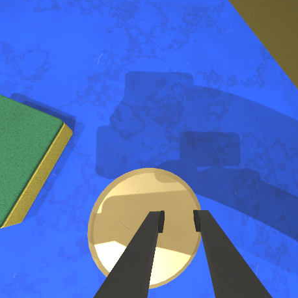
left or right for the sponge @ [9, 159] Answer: Going by the photo, left.
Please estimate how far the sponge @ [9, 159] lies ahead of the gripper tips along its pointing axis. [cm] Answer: That'd be 6 centimeters.
